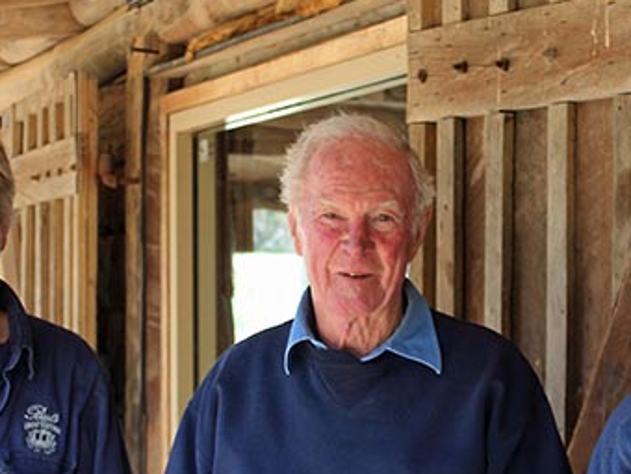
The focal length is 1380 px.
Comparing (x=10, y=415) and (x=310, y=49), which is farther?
(x=310, y=49)

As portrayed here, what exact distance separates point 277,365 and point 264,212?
8.96ft

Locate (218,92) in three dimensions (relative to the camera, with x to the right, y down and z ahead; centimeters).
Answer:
(-29, -44, 417)

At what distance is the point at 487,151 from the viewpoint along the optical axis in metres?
2.74

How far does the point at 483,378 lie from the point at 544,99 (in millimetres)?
734

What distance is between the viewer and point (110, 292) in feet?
16.5

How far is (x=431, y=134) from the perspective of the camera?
288cm

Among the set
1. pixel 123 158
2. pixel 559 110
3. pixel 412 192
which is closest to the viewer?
pixel 412 192

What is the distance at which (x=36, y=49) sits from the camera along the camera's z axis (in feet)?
17.8

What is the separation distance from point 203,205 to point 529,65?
2.11 meters

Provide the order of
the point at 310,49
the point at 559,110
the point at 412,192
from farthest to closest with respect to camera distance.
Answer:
the point at 310,49
the point at 559,110
the point at 412,192

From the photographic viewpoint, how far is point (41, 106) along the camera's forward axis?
5100 mm

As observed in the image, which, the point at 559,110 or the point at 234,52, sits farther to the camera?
the point at 234,52

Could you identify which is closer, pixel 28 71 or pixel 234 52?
pixel 234 52

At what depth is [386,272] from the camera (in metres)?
2.10

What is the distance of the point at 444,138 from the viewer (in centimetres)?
283

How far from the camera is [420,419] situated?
2016 millimetres

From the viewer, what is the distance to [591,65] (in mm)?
2470

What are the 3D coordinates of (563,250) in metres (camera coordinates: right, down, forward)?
(0.46, 0.02, 2.58)

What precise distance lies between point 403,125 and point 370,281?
1.91m

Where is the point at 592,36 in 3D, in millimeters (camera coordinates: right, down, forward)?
(494, -356, 2466)

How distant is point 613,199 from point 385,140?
0.56 metres

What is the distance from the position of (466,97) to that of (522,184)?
0.20m
